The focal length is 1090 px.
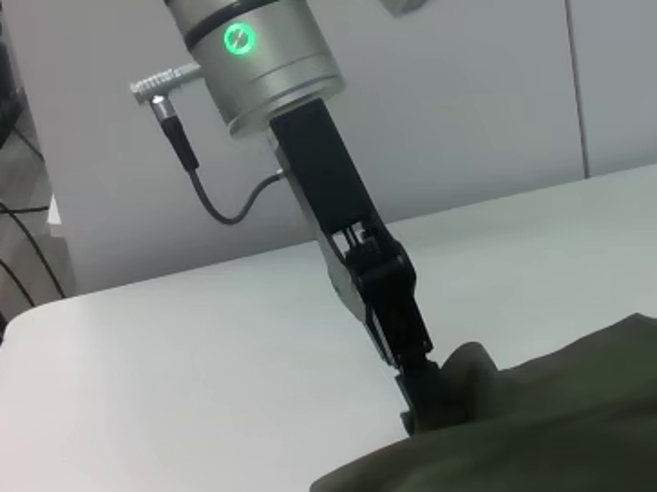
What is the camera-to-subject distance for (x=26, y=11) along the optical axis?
0.78 metres

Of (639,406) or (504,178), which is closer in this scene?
(639,406)

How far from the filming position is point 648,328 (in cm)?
56.0

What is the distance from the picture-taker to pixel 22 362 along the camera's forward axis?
2.297ft

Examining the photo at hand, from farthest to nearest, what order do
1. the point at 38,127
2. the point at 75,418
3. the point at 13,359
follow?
the point at 38,127
the point at 13,359
the point at 75,418

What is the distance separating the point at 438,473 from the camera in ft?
1.52

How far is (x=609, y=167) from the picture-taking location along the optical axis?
85.8 centimetres

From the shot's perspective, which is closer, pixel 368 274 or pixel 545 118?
pixel 368 274

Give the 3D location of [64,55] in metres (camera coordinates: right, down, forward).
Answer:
(-0.186, -0.136, 0.793)

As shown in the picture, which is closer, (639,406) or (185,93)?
(639,406)

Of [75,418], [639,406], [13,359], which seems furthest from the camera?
[13,359]

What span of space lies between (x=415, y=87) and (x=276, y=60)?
373 millimetres

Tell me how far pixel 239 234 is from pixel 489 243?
0.20 meters

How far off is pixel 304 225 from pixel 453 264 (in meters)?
0.17

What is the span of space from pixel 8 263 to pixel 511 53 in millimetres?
1346

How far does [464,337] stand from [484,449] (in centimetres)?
14.3

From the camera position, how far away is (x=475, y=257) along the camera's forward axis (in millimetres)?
720

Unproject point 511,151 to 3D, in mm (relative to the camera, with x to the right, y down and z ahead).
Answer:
(143, -74, 847)

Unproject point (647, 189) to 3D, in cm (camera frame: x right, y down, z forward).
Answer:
(23.2, -4.1, 78.5)

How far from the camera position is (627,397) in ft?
1.59

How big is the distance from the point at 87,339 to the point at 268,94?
308mm

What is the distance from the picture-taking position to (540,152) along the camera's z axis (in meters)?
0.85

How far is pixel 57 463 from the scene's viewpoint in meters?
0.56
